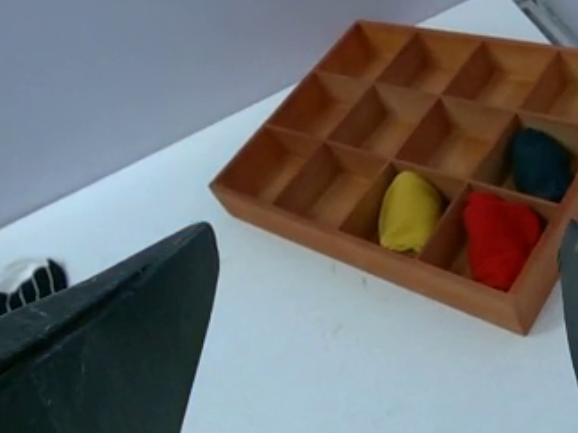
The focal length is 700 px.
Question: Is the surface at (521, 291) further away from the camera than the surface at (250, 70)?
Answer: no

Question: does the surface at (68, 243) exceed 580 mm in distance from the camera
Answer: yes

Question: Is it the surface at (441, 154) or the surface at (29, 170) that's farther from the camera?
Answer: The surface at (29, 170) sits farther back.

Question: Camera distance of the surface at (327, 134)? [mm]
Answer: About 683 mm.

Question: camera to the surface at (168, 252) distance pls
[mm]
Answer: Its depth is about 131 mm.

